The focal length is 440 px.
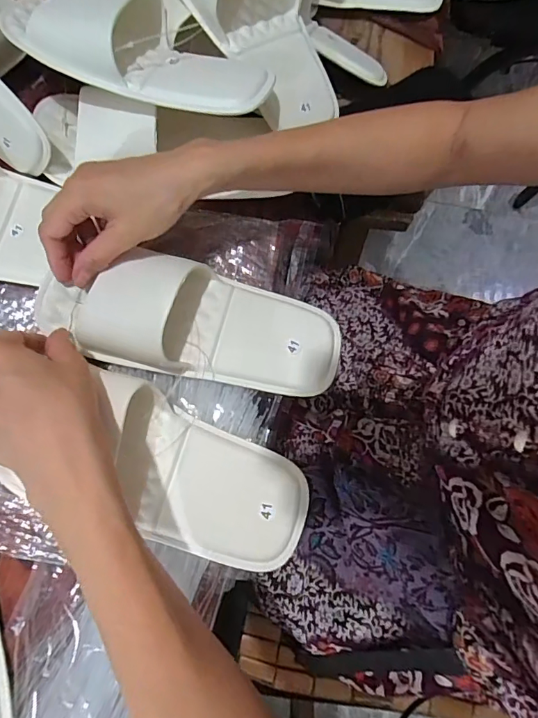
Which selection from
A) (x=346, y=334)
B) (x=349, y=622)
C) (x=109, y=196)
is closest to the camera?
(x=109, y=196)

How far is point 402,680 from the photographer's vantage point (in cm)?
43.6

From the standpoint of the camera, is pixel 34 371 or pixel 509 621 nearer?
pixel 34 371

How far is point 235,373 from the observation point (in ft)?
1.123

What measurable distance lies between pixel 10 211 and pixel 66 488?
26.2 cm

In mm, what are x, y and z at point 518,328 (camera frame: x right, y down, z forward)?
(157, -23, 309)

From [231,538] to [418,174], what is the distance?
30.6cm

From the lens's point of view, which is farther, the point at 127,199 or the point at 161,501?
the point at 161,501

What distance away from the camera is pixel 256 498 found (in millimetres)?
316

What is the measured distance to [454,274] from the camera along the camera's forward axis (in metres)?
1.202

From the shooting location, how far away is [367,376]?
472mm

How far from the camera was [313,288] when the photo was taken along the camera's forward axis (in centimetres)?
52.8

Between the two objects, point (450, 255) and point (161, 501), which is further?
point (450, 255)

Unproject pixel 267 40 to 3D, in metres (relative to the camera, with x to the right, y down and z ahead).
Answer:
(-0.002, -0.284, 0.366)

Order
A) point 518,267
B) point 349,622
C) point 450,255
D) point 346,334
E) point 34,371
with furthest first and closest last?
point 518,267 > point 450,255 > point 346,334 > point 349,622 > point 34,371

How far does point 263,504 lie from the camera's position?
1.034ft

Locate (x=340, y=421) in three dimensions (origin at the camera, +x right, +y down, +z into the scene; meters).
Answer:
(0.070, 0.061, 0.486)

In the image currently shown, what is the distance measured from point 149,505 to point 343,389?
27.1 centimetres

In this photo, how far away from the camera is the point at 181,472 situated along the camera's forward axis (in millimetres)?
314

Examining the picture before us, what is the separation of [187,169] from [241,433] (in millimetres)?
194

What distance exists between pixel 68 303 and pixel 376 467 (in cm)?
29.6

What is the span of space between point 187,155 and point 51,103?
19.6 centimetres

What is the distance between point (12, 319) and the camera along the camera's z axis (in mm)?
345
